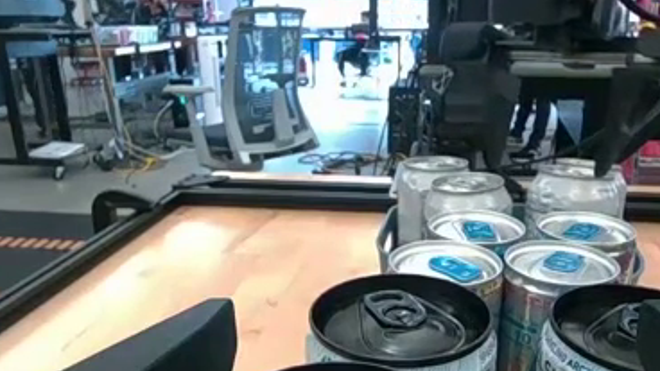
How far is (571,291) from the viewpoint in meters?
0.187

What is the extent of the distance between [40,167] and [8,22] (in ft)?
3.258

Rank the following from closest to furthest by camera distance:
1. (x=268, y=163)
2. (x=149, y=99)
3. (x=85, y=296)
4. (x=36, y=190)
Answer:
1. (x=85, y=296)
2. (x=268, y=163)
3. (x=36, y=190)
4. (x=149, y=99)

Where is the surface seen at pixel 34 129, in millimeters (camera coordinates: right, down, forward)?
(-2194, -408, 4655)

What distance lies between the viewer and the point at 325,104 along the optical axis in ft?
16.092

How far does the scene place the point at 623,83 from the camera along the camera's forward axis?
0.363 metres

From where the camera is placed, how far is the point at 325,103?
4.949 meters

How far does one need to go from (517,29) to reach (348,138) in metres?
3.385

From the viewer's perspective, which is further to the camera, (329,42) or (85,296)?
(329,42)

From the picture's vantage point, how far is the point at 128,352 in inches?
3.26

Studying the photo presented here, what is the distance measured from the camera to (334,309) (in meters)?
0.188

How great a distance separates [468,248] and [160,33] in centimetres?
514.0

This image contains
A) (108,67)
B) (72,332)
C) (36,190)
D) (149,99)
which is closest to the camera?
(72,332)

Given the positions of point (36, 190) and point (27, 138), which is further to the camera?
point (27, 138)

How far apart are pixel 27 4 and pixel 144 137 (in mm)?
1164

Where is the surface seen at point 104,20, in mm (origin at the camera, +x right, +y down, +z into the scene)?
(-1791, -1322, 4988)

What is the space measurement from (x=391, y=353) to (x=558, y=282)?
4.34 inches

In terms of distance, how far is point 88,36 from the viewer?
4498 mm

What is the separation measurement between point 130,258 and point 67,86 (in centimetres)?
453.3

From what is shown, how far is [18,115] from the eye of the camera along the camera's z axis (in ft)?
13.872

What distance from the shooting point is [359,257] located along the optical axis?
0.700m

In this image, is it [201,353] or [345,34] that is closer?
[201,353]

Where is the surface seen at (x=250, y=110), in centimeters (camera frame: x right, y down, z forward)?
(-37.3, -35.9, 288.8)
